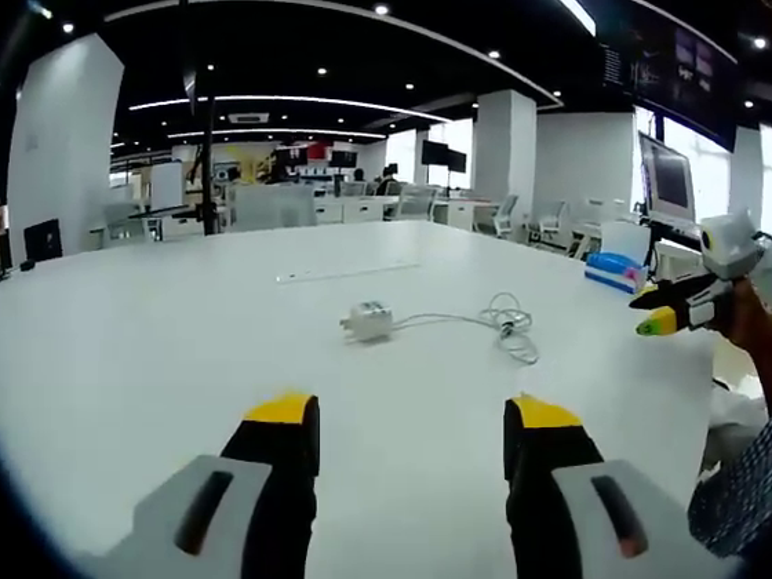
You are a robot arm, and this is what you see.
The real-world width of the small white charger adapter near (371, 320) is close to 56 millimetres.
